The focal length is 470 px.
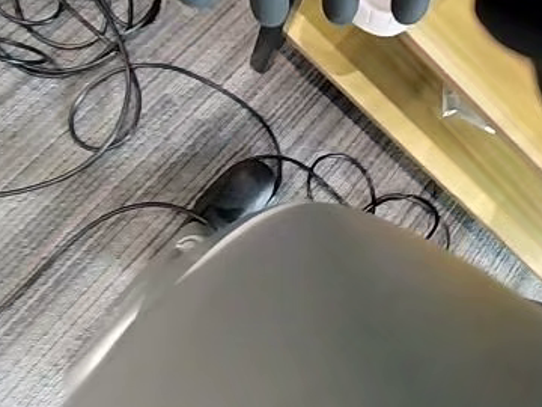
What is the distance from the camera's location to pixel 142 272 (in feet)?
1.97

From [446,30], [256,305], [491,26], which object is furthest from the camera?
[446,30]

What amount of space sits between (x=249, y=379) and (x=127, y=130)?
53.1 cm

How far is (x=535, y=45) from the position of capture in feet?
0.22

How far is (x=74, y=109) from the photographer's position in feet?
1.95

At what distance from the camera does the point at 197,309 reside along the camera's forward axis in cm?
15.2

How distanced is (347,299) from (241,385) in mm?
35

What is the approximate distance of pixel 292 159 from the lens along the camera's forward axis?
0.63m

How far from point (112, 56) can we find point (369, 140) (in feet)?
1.18

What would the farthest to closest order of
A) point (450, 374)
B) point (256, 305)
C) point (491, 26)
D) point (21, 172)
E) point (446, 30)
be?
point (21, 172) > point (446, 30) > point (256, 305) > point (450, 374) > point (491, 26)

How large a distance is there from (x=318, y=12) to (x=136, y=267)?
0.38 meters

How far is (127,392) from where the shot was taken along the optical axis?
135 millimetres

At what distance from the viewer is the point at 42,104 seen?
23.18 inches

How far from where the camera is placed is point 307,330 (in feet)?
0.41

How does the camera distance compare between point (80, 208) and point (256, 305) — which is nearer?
point (256, 305)

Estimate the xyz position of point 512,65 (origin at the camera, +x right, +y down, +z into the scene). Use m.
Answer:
(0.207, -0.118, 0.375)

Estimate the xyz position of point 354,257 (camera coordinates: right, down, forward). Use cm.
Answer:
(2.6, 1.7, 14.4)

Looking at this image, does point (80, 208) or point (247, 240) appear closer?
point (247, 240)

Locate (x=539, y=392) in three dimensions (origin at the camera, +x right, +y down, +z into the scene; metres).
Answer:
(0.053, 0.038, 0.091)

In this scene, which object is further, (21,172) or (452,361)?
(21,172)

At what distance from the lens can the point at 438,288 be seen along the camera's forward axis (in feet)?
0.41

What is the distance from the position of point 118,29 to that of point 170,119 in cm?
12.9

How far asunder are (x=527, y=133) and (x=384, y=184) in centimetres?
29.6
